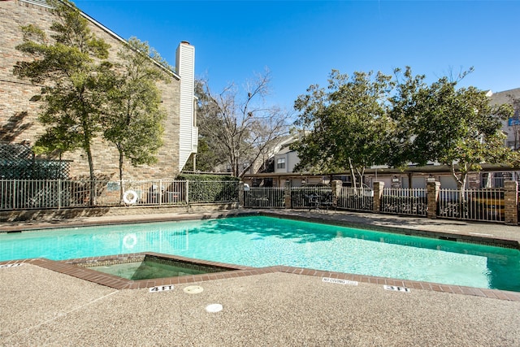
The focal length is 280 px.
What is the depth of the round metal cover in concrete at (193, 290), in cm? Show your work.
Edge pixels: (183, 290), (203, 289)
Physical span ≈ 29.2 cm
Span in pixels = sqrt((203 - 183)^2 + (290 - 289)^2) = 20 px
Depth = focal length * physical span / span in pixels = 280 * 29.2 / 20 = 408.8 cm
